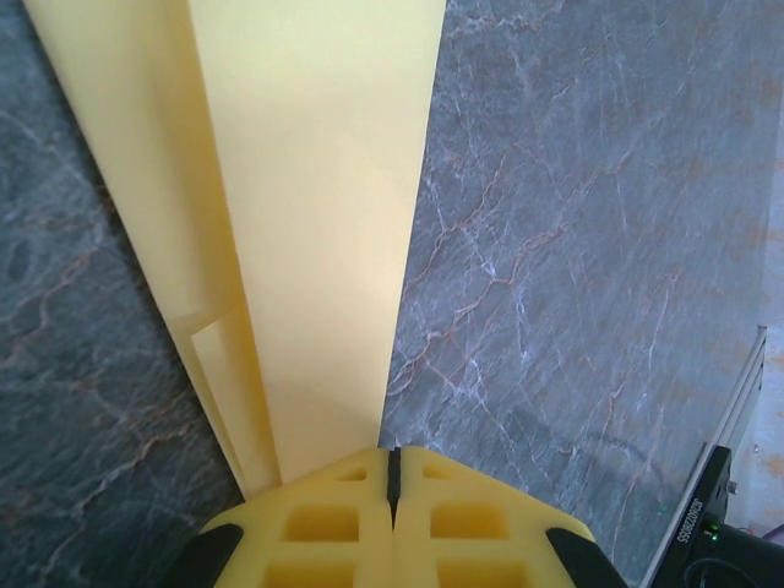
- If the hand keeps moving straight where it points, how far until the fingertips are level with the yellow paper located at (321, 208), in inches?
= 0.2
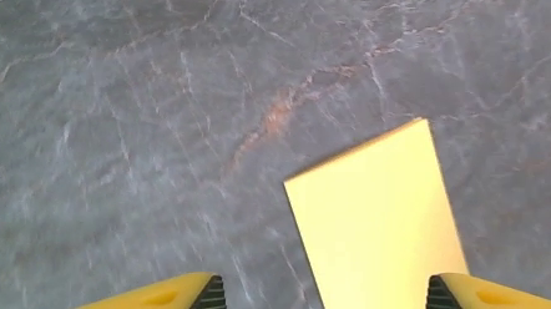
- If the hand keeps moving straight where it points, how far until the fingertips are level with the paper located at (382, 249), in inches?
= 4.4
